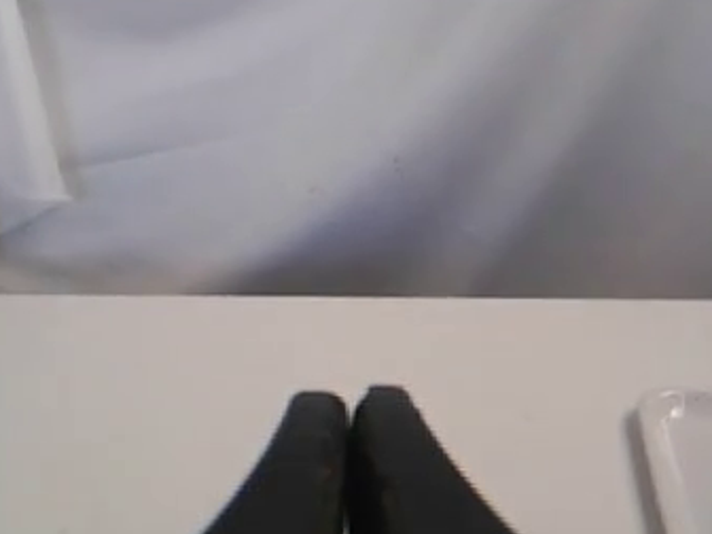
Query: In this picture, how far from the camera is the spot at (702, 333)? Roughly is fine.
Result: 74 centimeters
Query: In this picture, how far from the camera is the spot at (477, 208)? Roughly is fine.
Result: 98 centimeters
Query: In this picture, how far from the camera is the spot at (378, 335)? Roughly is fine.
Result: 73 centimeters
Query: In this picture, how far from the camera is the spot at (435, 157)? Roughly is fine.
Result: 95 centimeters
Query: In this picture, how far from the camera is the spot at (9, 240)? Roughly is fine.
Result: 99 centimeters
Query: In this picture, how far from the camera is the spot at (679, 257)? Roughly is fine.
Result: 101 centimeters
